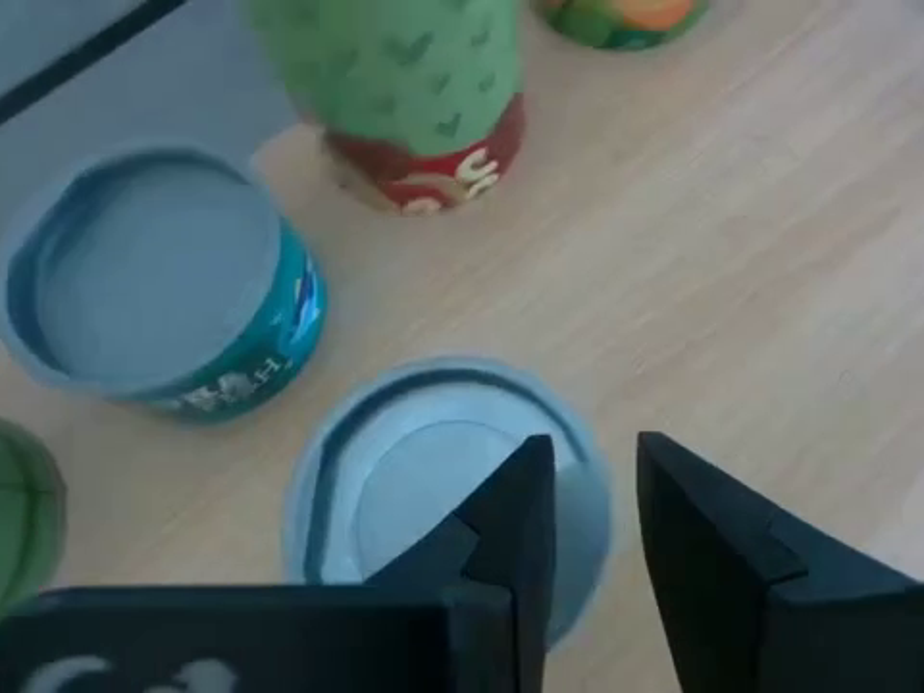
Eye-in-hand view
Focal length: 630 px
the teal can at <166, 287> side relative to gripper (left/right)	Left
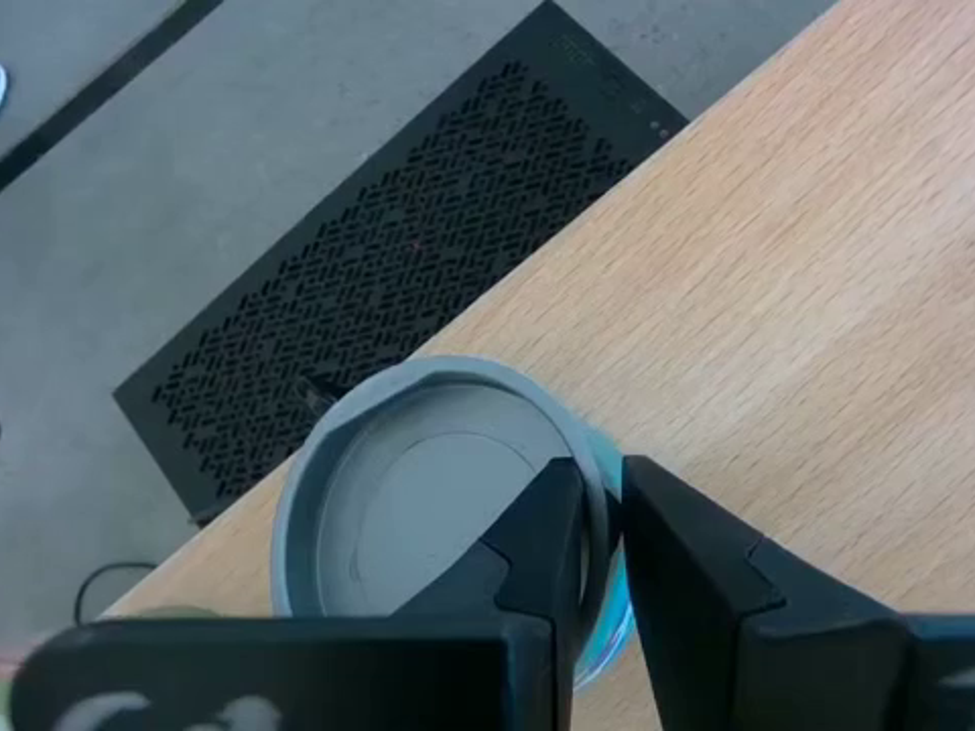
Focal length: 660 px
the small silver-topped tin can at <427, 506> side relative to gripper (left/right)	Left
